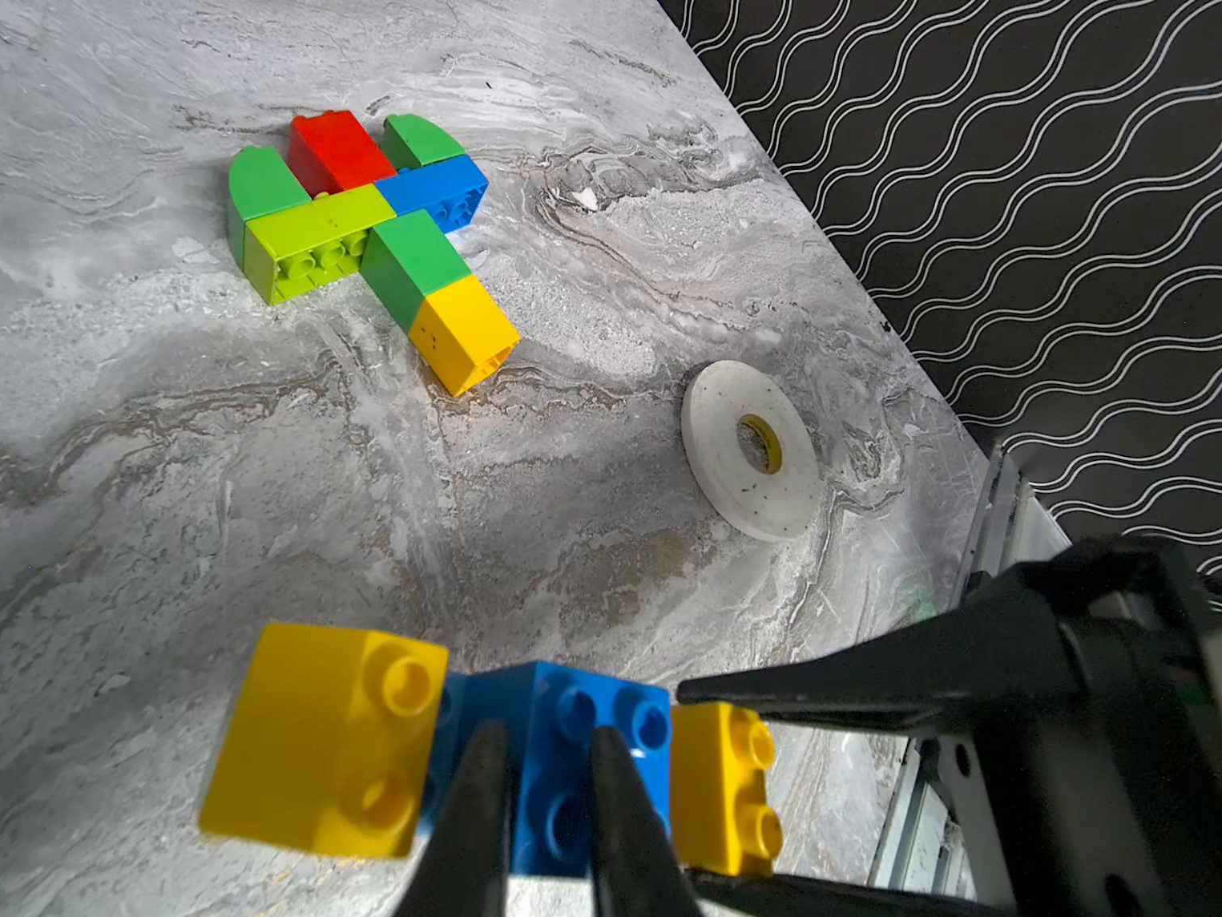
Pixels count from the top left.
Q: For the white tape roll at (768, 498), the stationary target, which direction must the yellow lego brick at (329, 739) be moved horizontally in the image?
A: right
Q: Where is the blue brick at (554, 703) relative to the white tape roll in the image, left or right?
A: left
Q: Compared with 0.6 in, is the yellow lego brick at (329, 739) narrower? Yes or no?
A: no
